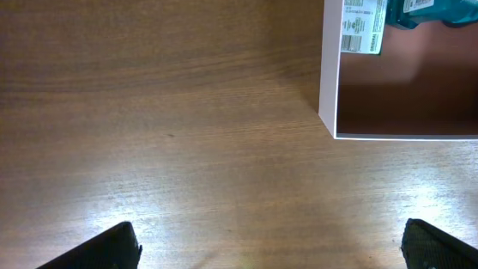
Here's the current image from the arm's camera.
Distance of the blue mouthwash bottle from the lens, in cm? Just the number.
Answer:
18.8
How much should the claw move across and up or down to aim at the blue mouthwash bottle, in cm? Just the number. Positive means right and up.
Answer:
+12.4, +7.2
